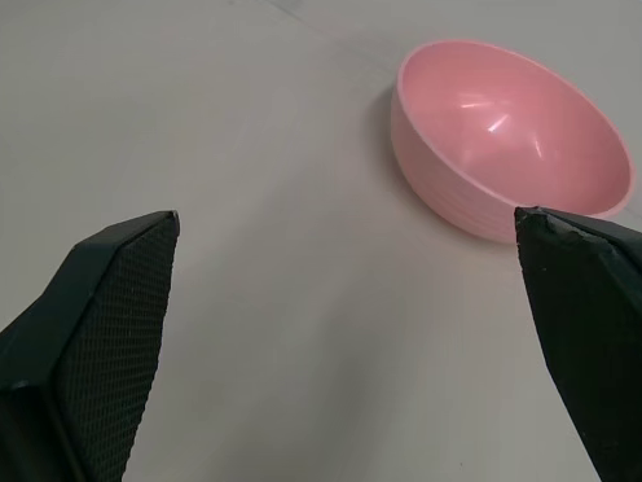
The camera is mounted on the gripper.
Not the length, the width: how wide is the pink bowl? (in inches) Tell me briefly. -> The span of the pink bowl from edge to edge is 4.9 inches.
